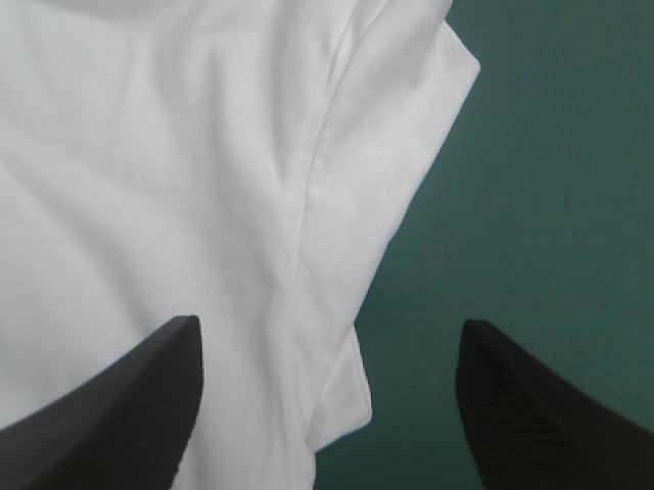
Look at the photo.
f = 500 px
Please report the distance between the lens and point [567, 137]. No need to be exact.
Around 24 cm
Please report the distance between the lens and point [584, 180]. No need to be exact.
Around 24 cm
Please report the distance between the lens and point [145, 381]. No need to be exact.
Around 9 cm
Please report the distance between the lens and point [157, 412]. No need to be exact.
Around 9 cm
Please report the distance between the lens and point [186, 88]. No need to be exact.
Around 22 cm
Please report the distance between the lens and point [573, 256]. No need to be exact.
Around 24 cm
